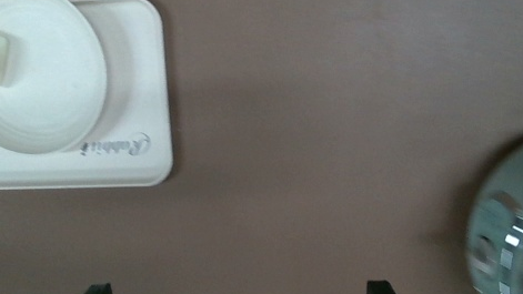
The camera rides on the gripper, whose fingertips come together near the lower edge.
The range from the camera to the plate seen at (46, 107) is 517 millimetres.
Looking through the wrist camera, the vertical separation between the gripper's forward line and the plate seen at (46, 107) is 51 millimetres up.
Compared with the jaws, the plate seen at (46, 107) is off to the left.
